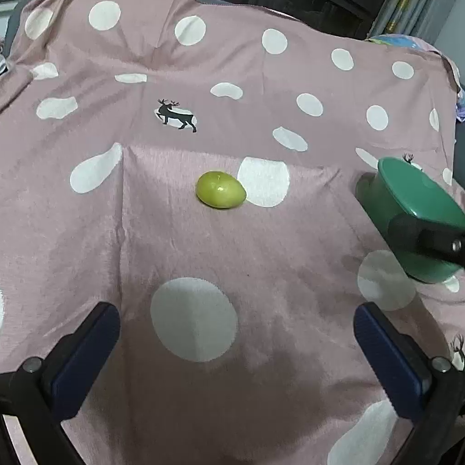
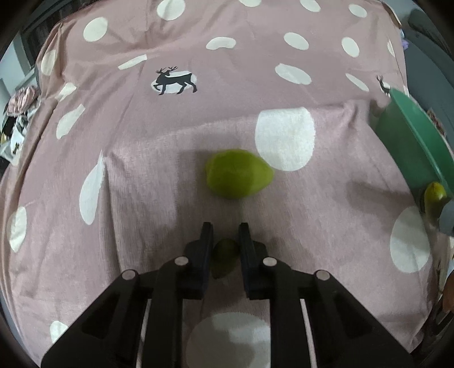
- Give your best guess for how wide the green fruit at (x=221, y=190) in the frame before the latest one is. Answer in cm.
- 5.0 cm
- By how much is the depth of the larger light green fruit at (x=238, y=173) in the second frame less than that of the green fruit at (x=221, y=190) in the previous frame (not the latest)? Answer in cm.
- 15.6 cm
